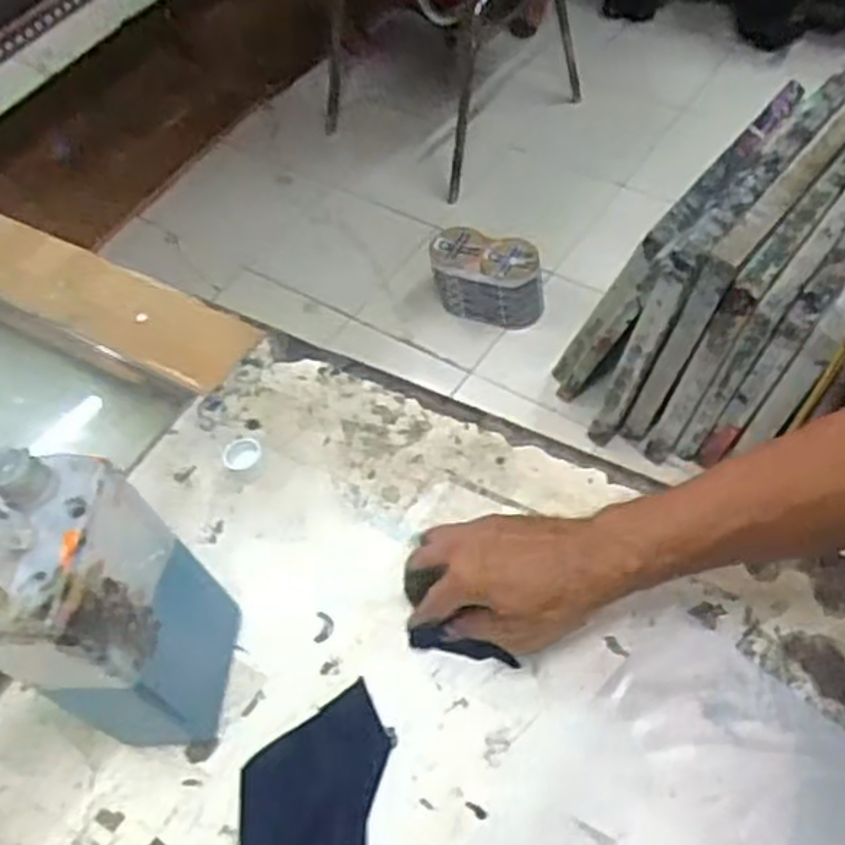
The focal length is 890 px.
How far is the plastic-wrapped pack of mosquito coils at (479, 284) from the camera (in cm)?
174.0
